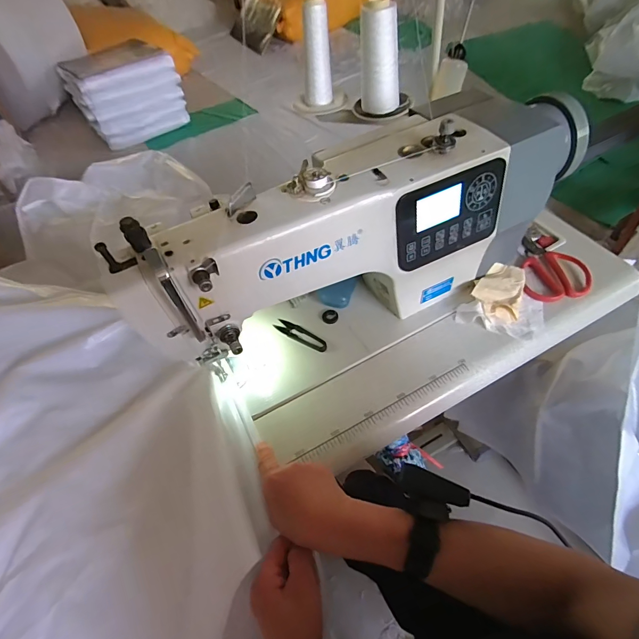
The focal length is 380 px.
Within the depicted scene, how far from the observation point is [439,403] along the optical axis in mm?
506

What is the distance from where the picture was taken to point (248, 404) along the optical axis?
0.524m

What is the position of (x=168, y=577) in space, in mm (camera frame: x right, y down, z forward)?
(-160, 275, 393)

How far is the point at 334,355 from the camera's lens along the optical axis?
562 millimetres

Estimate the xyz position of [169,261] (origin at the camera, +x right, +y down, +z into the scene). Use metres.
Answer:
(-0.141, -0.053, 0.379)

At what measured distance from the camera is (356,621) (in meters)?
0.928

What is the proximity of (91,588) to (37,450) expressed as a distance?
21.7 cm

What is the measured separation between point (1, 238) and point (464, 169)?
244.8cm

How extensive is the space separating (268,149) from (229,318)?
2434mm

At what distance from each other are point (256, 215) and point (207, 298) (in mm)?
100

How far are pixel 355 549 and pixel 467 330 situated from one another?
344 mm

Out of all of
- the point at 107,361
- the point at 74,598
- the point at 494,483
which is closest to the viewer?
the point at 74,598

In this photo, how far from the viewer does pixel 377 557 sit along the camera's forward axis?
0.340 metres

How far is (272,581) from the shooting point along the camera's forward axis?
1.145 feet

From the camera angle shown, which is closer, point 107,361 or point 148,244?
point 148,244

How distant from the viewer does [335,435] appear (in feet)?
1.580

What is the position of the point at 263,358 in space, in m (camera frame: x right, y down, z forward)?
(-0.082, 0.060, 0.571)

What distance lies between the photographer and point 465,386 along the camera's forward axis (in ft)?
1.689

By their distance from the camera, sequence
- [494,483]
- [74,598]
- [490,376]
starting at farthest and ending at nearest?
[494,483]
[490,376]
[74,598]

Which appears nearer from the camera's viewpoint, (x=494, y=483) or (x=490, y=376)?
(x=490, y=376)

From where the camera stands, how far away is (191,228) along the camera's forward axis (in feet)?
1.327

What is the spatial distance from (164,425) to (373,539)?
297 millimetres

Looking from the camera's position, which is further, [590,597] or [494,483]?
[494,483]
